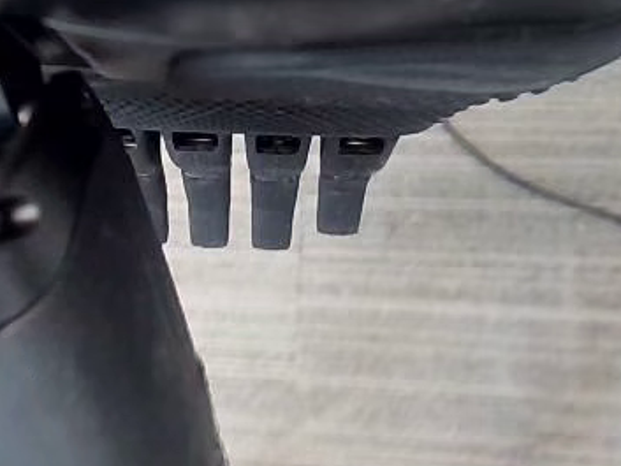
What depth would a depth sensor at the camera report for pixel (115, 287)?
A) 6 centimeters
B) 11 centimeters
A
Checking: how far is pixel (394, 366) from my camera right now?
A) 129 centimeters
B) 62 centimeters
B
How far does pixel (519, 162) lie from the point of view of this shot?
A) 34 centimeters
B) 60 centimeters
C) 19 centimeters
B
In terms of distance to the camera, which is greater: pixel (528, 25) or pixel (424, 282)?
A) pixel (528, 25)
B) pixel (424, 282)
B
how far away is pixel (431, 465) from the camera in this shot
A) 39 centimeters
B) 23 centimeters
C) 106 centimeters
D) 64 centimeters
D
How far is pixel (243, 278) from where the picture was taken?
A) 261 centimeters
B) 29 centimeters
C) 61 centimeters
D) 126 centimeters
C
